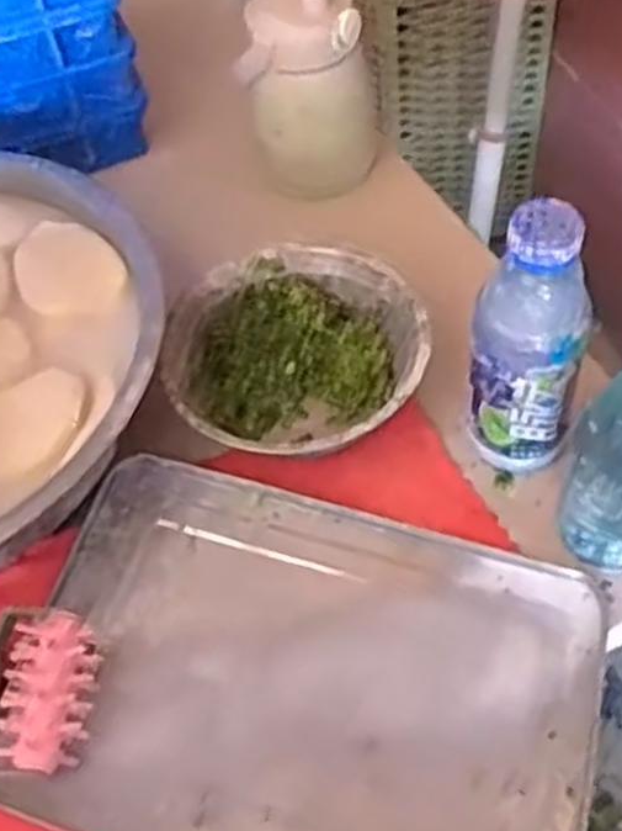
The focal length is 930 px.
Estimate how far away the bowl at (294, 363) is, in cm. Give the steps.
Edge pixels: (162, 349), (431, 349)
Physical size ≈ 19.9 cm
Size in the image = 431 - 162 = 269 px
Depth = focal length · physical size / size in the image = 930 · 19.9 / 269 = 68.8 cm
